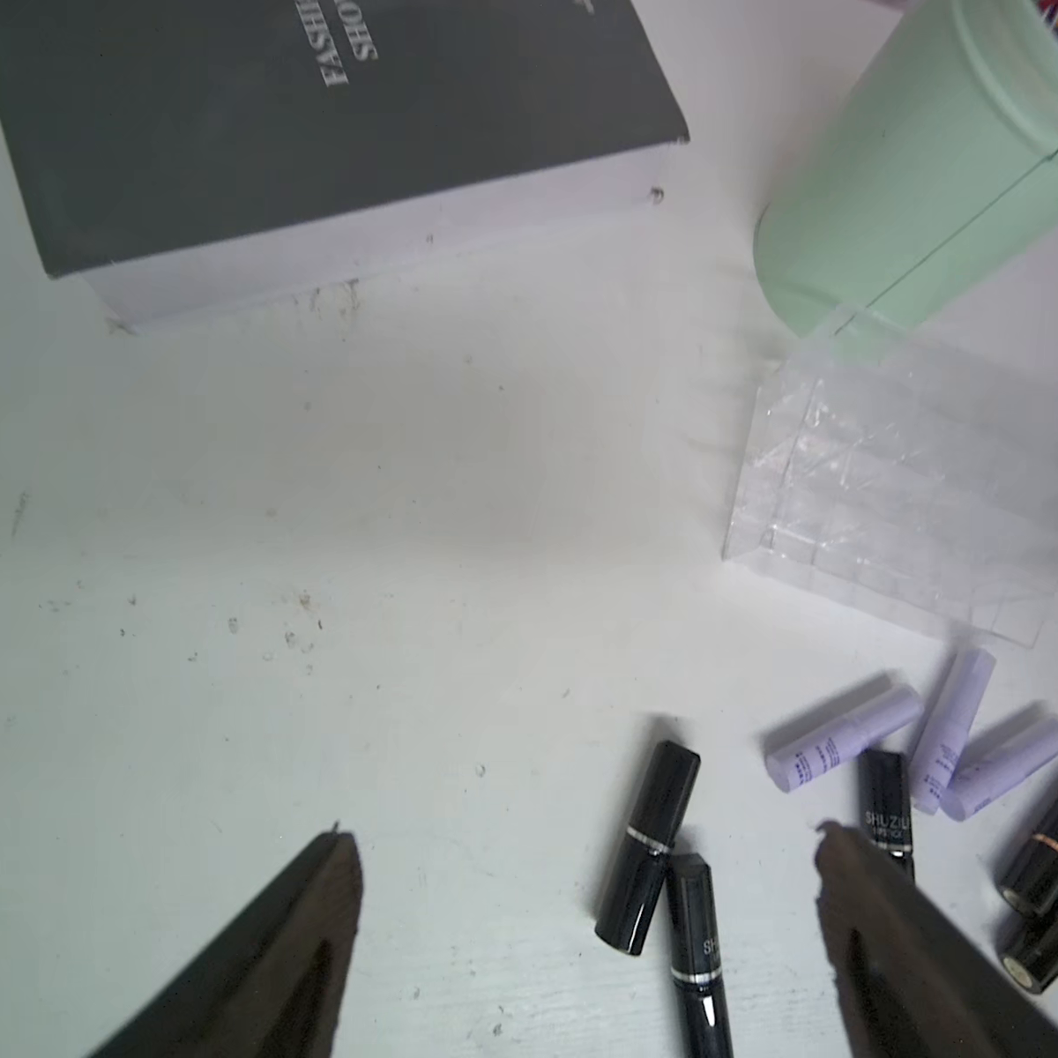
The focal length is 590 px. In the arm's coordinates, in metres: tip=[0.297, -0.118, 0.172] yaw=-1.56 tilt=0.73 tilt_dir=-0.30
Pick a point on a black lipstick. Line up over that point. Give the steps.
Black lipstick: pixel (665, 791)
Spot straight below the gripper: (489, 738)
Gap right in the picture ≈ 0.070 m
Gap up in the picture ≈ -0.020 m
Picture right, in the arm's axes = (cos(yaw), sin(yaw)) = (cos(-1.56), sin(-1.56)) = (0.011, -1.000)
Picture up, in the arm's axes = (-sin(yaw), cos(yaw)) = (1.000, 0.011)
Move = gap right · picture right + gap up · picture up = 0.070 · (0.011, -1.000) + (-0.020) · (1.000, 0.011) = (-0.019, -0.070) m
Goal = tip + move = (0.297, -0.118) + (-0.019, -0.070) = (0.278, -0.188) m
Distance to move = √((-0.019)² + (-0.070)²) = 0.073 m
Lined up already (within 0.02 m)? 0.073 ≥ 0.02, so no
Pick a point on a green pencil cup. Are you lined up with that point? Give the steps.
Green pencil cup: pixel (976, 137)
Spot straight below the gripper: (489, 738)
Gap right in the picture ≈ 0.145 m
Gap up in the picture ≈ 0.193 m
Picture right, in the arm's axes = (cos(yaw), sin(yaw)) = (cos(-1.56), sin(-1.56)) = (0.011, -1.000)
Picture up, in the arm's axes = (-sin(yaw), cos(yaw)) = (1.000, 0.011)
Move = gap right · picture right + gap up · picture up = 0.145 · (0.011, -1.000) + 0.193 · (1.000, 0.011) = (0.195, -0.143) m
Goal = tip + move = (0.297, -0.118) + (0.195, -0.143) = (0.492, -0.261) m
Distance to move = √(0.195² + (-0.143)²) = 0.242 m
Lined up (within 0.02 m)? 0.242 ≥ 0.02, so no
